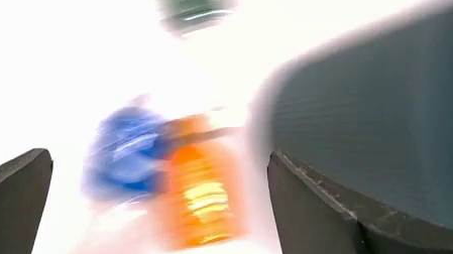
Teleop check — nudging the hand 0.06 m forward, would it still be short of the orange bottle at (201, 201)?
yes

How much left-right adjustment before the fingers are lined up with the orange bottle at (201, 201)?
0.032 m to the right

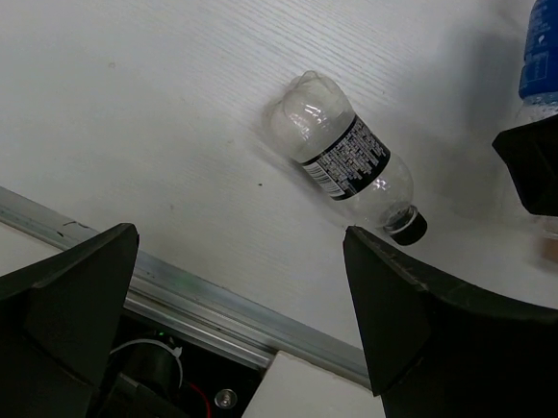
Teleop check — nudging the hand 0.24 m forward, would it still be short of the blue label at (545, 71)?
no

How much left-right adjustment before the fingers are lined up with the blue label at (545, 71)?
0.199 m to the right

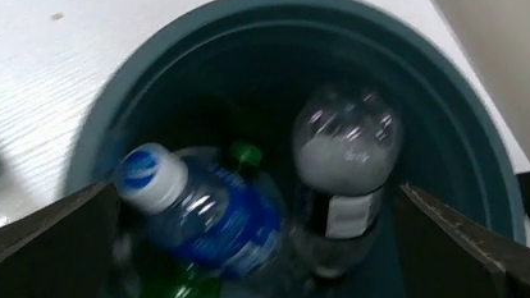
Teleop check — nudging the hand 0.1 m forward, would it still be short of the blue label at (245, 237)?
no

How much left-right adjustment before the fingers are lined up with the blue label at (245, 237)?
0.011 m to the left

